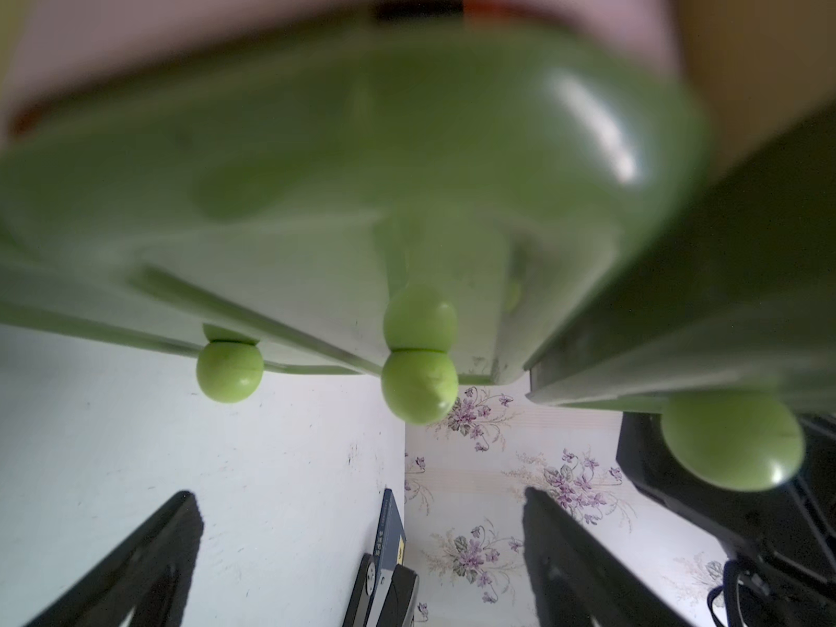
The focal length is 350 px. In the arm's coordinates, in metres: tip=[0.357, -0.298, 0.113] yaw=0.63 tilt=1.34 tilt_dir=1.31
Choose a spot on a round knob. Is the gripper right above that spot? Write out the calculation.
Round knob: pixel (237, 377)
Where the gripper would land: (92, 479)
Error right in the picture ≈ 0.007 m
Error up in the picture ≈ 0.033 m
Picture right, in the arm's axes = (cos(yaw), sin(yaw)) = (cos(0.63), sin(0.63)) = (0.808, 0.589)
Picture up, in the arm's axes = (-sin(yaw), cos(yaw)) = (-0.589, 0.808)
Move = error right × picture right + error up × picture up = 0.007 × (0.808, 0.589) + 0.033 × (-0.589, 0.808) = (-0.014, 0.031) m
Target = tip + move = (0.357, -0.298) + (-0.014, 0.031) = (0.343, -0.267) m
Distance to move = √((-0.014)² + 0.031²) = 0.034 m
Lined up (within 0.02 m)? 0.034 ≥ 0.02, so no
